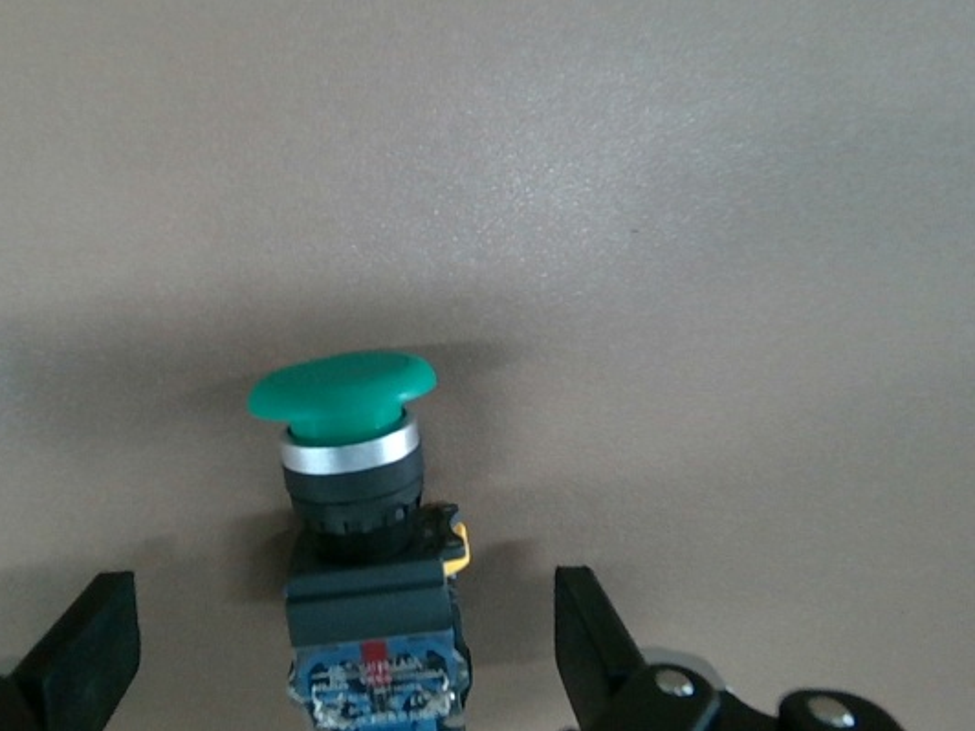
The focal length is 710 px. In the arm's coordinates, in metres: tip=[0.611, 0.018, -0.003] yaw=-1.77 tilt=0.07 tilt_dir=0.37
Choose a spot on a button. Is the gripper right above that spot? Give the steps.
Button: at (352, 506)
Spot straight below the gripper: (346, 581)
Offset right in the picture ≈ 0.004 m
Offset up in the picture ≈ 0.024 m
Picture right, in the arm's axes = (cos(yaw), sin(yaw)) = (cos(-1.77), sin(-1.77)) = (-0.198, -0.980)
Picture up, in the arm's axes = (-sin(yaw), cos(yaw)) = (0.980, -0.198)
Move = offset right × picture right + offset up × picture up = 0.004 × (-0.198, -0.980) + 0.024 × (0.980, -0.198) = (0.023, -0.009) m
Goal = tip + move = (0.611, 0.018) + (0.023, -0.009) = (0.634, 0.009) m
Distance to move = √(0.023² + (-0.009)²) = 0.025 m
Lined up (within 0.02 m)? 0.025 ≥ 0.02, so no
